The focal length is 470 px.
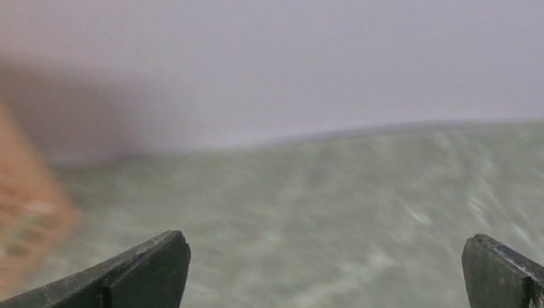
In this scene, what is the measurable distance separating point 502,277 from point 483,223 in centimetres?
37.9

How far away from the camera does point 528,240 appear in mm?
414

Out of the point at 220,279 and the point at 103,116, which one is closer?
the point at 220,279

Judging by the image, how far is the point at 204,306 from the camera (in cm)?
44.6

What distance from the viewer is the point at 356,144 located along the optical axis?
588 millimetres

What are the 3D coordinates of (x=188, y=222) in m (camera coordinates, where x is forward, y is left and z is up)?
(0.543, 0.092, -0.077)

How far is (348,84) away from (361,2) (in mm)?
102

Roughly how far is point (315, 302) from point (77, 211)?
328mm

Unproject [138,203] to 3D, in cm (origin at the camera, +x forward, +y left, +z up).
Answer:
(58.9, 15.7, -6.1)

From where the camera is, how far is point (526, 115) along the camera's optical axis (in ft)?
1.83

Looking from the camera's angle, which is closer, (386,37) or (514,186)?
(514,186)

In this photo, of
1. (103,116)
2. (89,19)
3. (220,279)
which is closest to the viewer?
(220,279)

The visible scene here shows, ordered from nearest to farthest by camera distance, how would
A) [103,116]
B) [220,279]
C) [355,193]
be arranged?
[220,279]
[355,193]
[103,116]

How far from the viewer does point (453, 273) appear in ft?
1.33

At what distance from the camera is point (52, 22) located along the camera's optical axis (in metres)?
0.58

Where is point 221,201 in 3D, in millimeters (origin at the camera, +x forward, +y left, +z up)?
(558, 56, -56)

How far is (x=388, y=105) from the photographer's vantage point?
584 millimetres

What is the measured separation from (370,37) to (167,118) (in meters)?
0.28

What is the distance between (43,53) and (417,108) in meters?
0.46

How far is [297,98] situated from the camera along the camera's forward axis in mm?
598

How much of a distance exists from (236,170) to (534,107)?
1.259 feet

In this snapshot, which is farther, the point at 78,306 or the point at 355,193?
the point at 355,193

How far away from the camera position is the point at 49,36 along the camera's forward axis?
59.5cm
